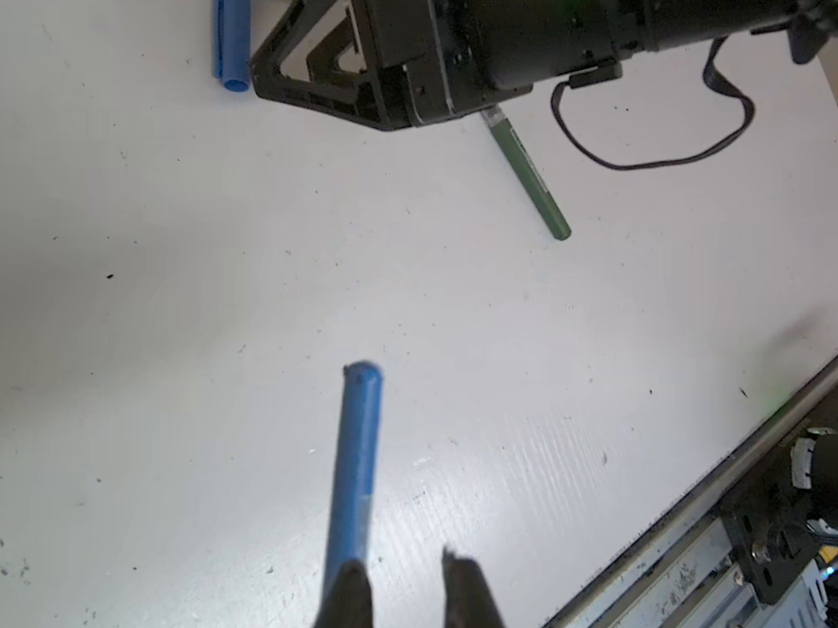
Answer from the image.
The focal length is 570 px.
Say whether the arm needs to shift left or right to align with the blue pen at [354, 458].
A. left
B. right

A. left

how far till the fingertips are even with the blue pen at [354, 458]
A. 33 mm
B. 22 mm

B. 22 mm

